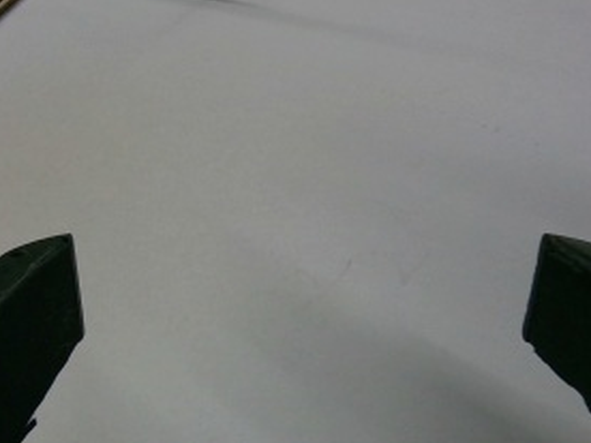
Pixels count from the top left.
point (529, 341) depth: 10 cm
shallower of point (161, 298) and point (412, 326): point (412, 326)
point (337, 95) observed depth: 21 cm
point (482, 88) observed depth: 20 cm
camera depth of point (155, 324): 16 cm
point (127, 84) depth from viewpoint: 25 cm
